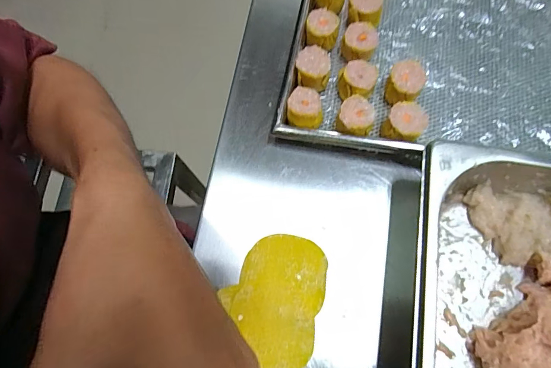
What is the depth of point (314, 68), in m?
0.360
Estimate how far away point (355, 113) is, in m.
0.336
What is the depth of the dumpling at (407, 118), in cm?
34.8
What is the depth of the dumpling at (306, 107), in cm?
36.1
